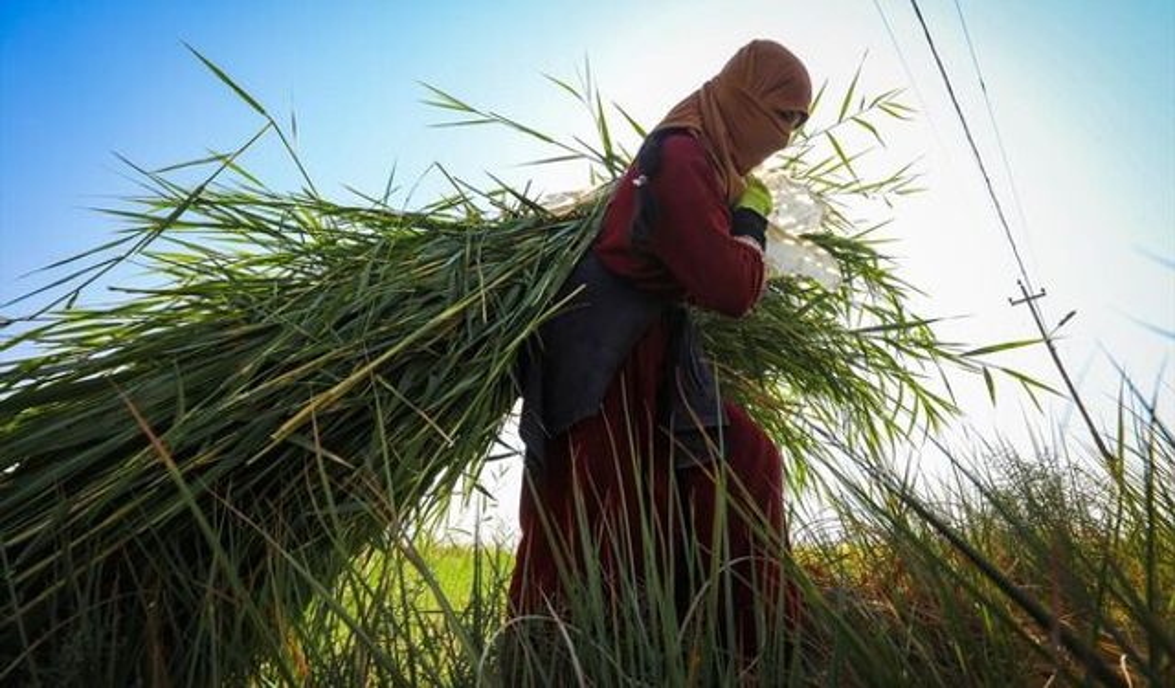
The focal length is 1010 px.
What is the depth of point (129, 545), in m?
1.566
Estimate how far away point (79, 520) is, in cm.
152.5
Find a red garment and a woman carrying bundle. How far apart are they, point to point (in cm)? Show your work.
Red garment: pixel (628, 413), depth ≈ 199.1 cm
Woman carrying bundle: pixel (654, 377), depth ≈ 206.6 cm
Gap in the image plane ≈ 9.0 cm
Depth gap = 206.6 - 199.1 = 7.5 cm
Distance = sqrt(gap in the image plane^2 + depth gap^2) = sqrt(9.0^2 + 7.5^2) = 11.7 cm
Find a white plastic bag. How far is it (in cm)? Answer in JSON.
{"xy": [790, 230], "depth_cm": 239.9}
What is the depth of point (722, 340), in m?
2.356
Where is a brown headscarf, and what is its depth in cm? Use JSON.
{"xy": [746, 110], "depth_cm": 210.2}
